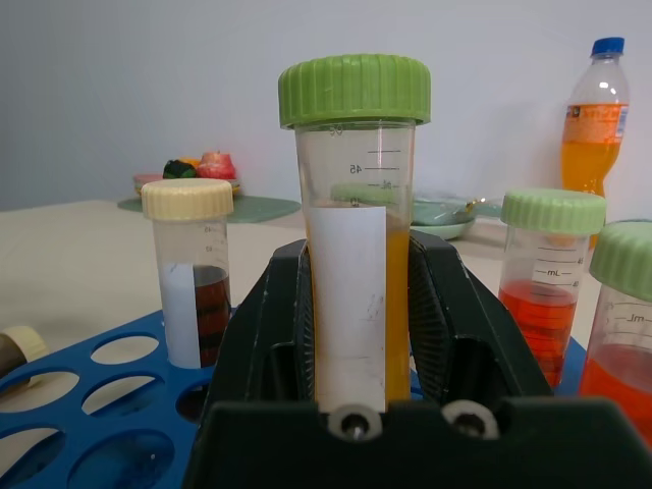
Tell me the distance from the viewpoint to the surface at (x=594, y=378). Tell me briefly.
I'd estimate 5 inches.

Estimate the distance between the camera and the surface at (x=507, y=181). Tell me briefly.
The depth is 24 inches.

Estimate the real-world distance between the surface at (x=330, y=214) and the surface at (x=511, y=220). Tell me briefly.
Roughly 4 inches in a straight line.

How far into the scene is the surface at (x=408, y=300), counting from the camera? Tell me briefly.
4 inches.

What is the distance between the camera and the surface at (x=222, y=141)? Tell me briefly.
The depth is 32 inches.

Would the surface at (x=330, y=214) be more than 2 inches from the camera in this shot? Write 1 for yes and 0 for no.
1

